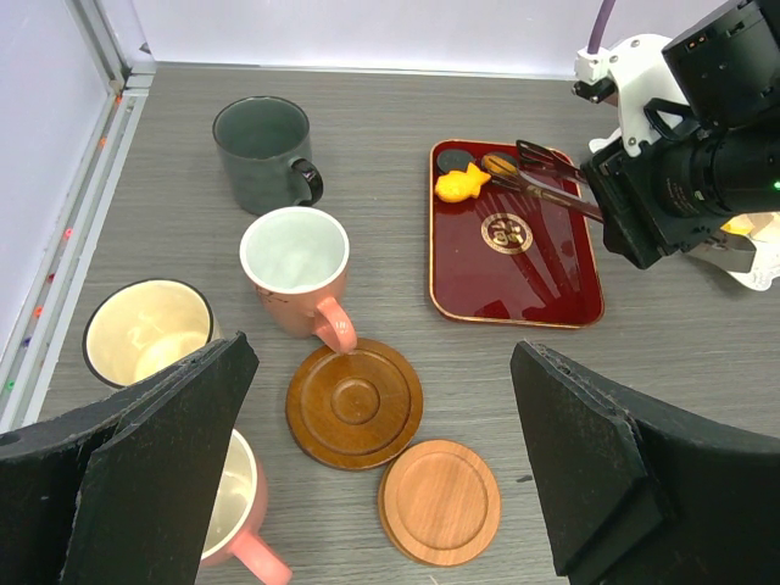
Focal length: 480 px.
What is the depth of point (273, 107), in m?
0.474
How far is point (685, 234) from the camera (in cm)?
34.9
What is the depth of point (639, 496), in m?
0.078
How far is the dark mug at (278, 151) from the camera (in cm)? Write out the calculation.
Actual size ≈ 8.3 cm
Edges: (223, 164), (310, 144)
Size in the image = √((310 − 223)² + (164 − 144)²) = 89 px
Depth = focal length × actual size ÷ size in the image = 480 × 8.3 ÷ 89 = 44.8 cm
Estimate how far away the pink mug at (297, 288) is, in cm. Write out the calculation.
Actual size ≈ 11.2 cm
Edges: (291, 207), (301, 337)
Size in the image = √((301 − 291)² + (337 − 207)²) = 130 px
Depth = focal length × actual size ÷ size in the image = 480 × 11.2 ÷ 130 = 41.4 cm
